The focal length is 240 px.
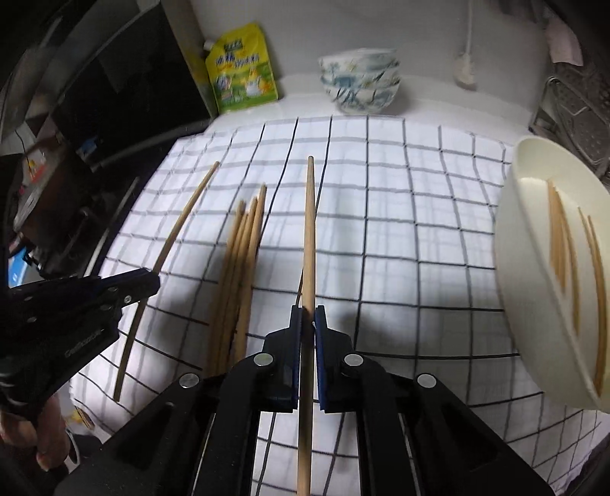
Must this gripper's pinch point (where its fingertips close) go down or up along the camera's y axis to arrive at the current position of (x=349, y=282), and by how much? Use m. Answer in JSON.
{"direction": "up", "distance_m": 0.019}

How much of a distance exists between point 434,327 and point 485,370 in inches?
2.40

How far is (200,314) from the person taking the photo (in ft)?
0.621

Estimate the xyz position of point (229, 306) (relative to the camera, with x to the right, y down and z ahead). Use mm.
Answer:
(-64, 38, 186)

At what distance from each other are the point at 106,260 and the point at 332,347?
12.50 inches

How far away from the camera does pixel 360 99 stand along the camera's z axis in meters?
0.255

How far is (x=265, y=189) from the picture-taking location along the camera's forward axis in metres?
0.246

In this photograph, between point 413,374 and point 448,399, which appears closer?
point 448,399

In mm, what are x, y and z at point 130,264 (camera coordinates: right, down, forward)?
(-215, 5, 228)

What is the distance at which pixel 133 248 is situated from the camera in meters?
0.239

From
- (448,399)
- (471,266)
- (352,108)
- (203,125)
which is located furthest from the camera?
(203,125)

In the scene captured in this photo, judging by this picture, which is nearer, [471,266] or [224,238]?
[471,266]

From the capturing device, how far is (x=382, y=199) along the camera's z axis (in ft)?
0.712

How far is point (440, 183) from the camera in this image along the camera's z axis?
0.217 metres

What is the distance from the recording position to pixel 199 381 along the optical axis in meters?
0.064

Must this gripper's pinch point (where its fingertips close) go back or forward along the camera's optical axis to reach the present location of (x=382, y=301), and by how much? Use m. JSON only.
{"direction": "forward", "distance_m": 0.042}

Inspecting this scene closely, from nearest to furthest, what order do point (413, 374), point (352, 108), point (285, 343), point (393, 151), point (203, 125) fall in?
point (285, 343)
point (413, 374)
point (393, 151)
point (352, 108)
point (203, 125)

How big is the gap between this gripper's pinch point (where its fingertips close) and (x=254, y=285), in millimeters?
80

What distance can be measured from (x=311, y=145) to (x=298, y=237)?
137mm

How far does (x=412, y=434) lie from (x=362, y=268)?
14.2 cm

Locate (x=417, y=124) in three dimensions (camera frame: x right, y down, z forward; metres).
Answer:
(0.141, -0.171, 0.237)

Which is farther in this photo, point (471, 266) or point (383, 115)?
point (383, 115)

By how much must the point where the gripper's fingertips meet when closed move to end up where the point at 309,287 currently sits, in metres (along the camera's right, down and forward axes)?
(0.000, -0.022, 0.000)

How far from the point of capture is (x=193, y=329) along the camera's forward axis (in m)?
0.184

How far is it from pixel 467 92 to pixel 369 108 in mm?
240

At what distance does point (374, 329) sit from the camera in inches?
6.40

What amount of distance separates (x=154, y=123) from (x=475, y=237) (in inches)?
23.82
